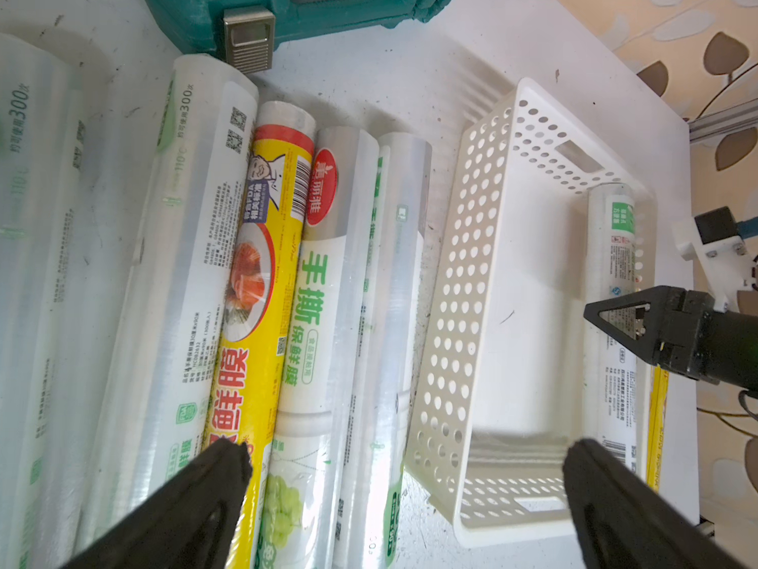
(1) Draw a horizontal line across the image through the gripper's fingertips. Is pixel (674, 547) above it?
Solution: No.
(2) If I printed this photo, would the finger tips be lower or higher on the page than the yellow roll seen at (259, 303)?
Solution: The finger tips are lower in the photo.
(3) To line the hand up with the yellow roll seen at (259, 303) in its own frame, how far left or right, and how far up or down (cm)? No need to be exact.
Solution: Move the gripper 9 cm left and 3 cm down.
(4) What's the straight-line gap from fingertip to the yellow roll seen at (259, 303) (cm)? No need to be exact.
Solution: Close to 15 cm.
